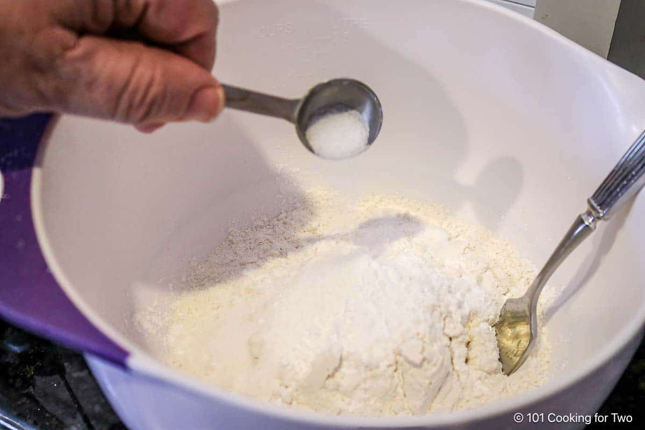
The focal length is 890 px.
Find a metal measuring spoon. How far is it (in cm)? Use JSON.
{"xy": [313, 106], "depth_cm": 34.7}
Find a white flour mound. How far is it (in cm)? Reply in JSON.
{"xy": [355, 309], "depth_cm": 34.4}
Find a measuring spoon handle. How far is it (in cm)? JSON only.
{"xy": [260, 103], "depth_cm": 32.2}
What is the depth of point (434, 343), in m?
0.338
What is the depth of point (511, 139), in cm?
40.2
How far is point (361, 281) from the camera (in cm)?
35.8
